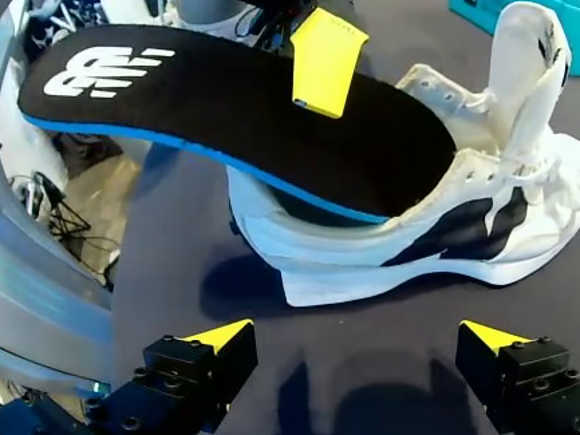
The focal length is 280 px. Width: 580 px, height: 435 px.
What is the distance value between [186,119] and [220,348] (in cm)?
8.1

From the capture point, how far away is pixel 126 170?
1906 mm

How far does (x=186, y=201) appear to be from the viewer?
304 millimetres

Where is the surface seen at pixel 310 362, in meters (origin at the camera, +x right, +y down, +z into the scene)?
(0.010, 0.101, 0.179)

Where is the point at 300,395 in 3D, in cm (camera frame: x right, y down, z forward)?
(0.1, 12.2, 16.8)

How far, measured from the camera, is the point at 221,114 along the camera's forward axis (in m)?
0.094

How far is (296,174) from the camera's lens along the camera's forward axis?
102 mm

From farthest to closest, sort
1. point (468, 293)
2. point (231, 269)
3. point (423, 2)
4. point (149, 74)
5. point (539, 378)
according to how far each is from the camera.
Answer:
point (423, 2) > point (231, 269) > point (468, 293) > point (149, 74) > point (539, 378)

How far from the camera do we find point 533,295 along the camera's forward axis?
14.5cm

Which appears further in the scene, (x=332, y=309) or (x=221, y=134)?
(x=332, y=309)

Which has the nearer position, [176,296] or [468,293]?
[468,293]

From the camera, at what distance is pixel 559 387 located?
0.037m

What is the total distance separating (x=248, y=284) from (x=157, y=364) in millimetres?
149

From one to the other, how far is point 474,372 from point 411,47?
0.475 metres

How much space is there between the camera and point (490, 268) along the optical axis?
0.499ft

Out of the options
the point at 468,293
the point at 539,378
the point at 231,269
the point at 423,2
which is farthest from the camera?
the point at 423,2

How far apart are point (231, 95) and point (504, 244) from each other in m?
0.169

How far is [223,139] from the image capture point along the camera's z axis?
0.094 meters

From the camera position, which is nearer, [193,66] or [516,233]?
[193,66]

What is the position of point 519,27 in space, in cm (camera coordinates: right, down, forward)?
(10.3, -9.8, 7.9)

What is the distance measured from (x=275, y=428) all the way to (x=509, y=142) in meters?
0.226

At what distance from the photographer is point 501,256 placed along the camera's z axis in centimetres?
14.0

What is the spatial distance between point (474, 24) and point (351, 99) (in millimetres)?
589
